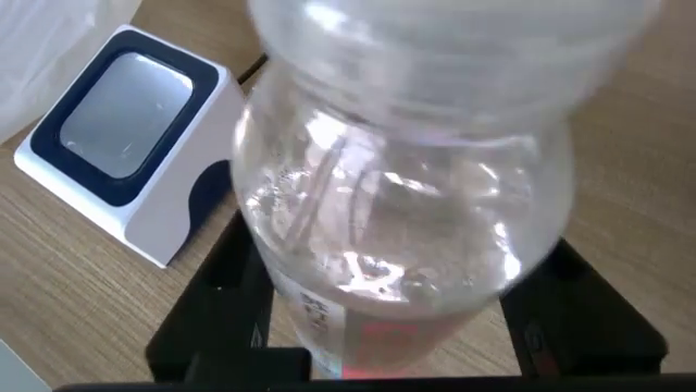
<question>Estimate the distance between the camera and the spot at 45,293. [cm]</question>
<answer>approximately 22.7 centimetres</answer>
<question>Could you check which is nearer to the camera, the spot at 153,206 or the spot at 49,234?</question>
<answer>the spot at 153,206</answer>
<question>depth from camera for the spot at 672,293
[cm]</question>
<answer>approximately 19.9 centimetres</answer>
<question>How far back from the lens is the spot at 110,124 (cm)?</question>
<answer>approximately 20.3 centimetres</answer>
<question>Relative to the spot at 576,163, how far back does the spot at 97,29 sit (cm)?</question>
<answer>approximately 3.6 centimetres</answer>
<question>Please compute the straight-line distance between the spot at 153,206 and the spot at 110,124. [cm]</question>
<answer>approximately 5.9 centimetres</answer>
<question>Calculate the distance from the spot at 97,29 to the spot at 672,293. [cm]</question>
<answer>approximately 42.5 centimetres</answer>
